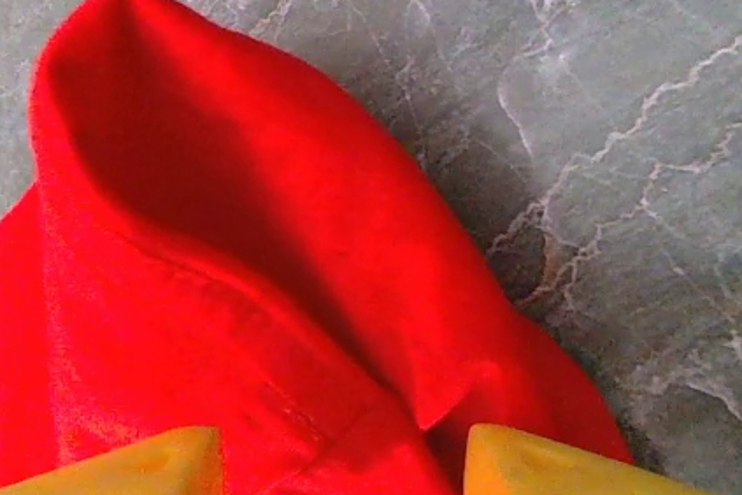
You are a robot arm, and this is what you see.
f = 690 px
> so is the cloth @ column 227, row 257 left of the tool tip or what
yes
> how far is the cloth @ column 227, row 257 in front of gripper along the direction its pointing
It's 16 millimeters.
